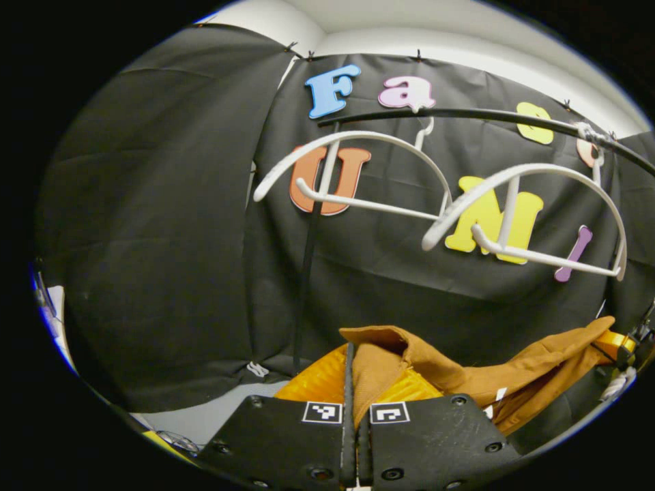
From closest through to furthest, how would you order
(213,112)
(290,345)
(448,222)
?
(448,222)
(213,112)
(290,345)

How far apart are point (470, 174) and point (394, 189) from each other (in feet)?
0.915

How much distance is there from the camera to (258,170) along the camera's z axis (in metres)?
0.803

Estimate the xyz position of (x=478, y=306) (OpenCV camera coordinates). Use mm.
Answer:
(533, 251, 616)

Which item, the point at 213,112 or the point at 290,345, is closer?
the point at 213,112

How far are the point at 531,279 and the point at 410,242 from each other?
1.680 ft

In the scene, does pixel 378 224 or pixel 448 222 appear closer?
pixel 448 222

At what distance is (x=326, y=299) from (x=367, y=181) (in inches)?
20.24

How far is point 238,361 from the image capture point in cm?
89.4

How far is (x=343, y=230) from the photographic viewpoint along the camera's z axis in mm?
732

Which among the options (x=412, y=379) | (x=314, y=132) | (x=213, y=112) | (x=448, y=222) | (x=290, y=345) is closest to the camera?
(x=412, y=379)

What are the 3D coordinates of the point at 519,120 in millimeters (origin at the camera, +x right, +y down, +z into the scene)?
(206, -167, 130)

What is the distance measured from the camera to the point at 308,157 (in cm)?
74.8

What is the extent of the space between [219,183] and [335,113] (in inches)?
20.62

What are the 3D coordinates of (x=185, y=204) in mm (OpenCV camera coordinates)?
(-486, -157, 615)

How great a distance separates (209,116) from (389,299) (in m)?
0.988

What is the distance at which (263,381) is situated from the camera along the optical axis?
2.964ft

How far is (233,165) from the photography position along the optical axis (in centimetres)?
70.8

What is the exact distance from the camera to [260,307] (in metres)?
0.915

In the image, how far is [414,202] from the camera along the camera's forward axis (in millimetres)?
664

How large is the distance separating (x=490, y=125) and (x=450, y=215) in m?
0.822

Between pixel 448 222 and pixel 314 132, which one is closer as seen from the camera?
pixel 448 222

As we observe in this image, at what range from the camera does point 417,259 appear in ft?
2.189
